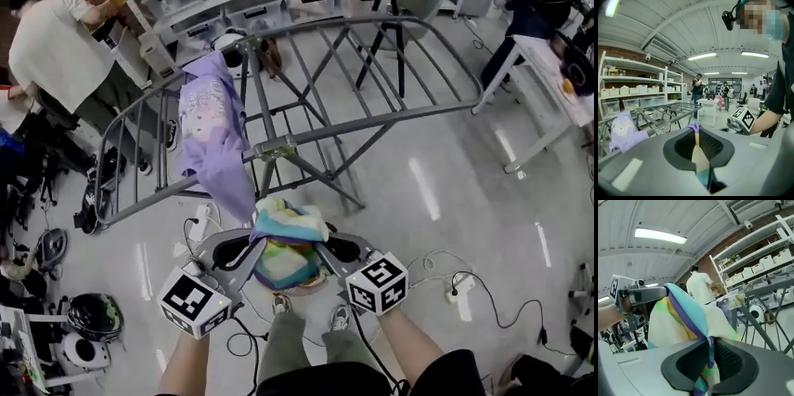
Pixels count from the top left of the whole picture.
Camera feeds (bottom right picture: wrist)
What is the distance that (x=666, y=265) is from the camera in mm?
3135

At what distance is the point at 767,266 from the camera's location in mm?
1071

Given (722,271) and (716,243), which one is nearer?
(722,271)

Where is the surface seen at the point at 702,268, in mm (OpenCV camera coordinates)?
(252, -1187, 3015)

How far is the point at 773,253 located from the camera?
1208mm

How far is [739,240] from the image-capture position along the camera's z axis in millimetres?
1331

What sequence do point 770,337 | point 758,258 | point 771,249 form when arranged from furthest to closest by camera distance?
point 758,258 → point 771,249 → point 770,337

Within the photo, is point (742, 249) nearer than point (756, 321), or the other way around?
point (756, 321)

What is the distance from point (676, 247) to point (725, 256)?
5.350 feet

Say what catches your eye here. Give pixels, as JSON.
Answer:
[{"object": "cloth", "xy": [683, 319]}]

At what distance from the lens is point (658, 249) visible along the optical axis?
6.839ft

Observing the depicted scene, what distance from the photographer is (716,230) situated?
2035 millimetres

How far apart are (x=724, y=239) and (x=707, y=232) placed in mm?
611

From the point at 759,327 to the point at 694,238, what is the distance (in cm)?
288.2

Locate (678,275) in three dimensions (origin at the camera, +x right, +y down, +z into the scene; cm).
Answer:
(-99.4, -127.7, 425.0)

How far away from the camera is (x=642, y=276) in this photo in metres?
3.06

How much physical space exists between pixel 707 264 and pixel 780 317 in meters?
2.79

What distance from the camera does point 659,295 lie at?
15.4 cm
